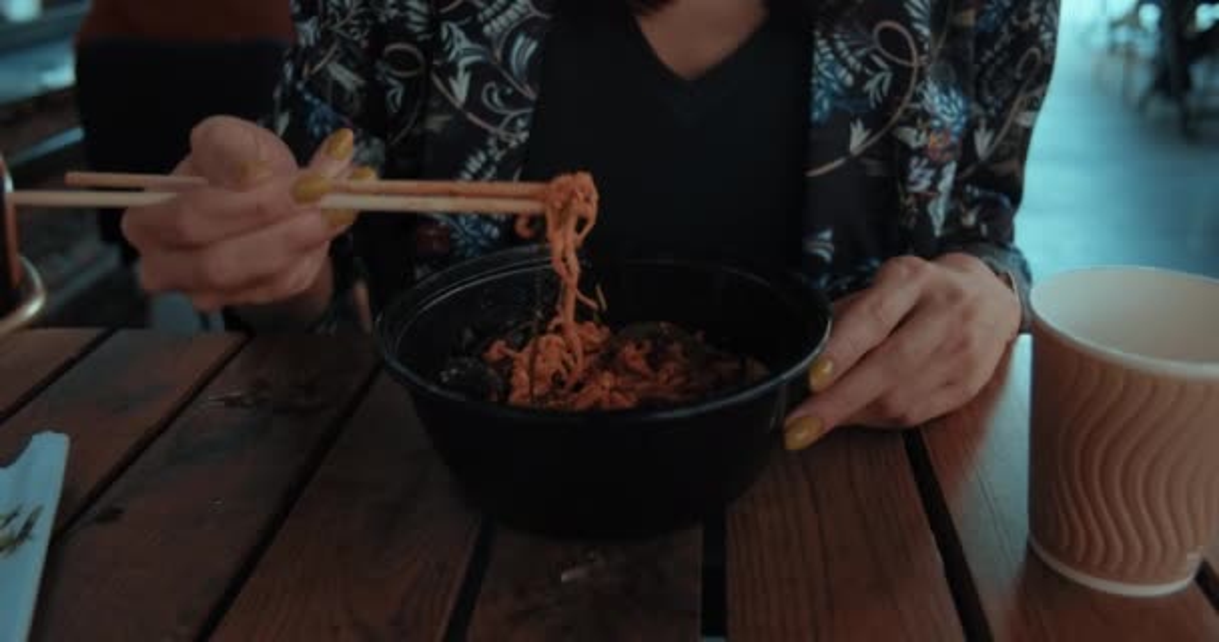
For this image, determine the depth of the black bowl.
Approx. 53.5 centimeters
